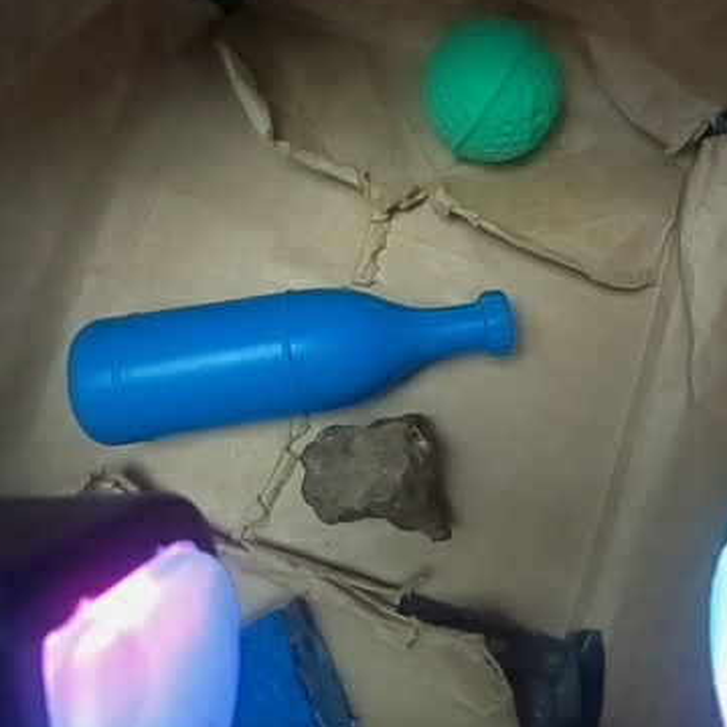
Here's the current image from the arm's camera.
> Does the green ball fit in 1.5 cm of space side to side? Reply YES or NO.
NO
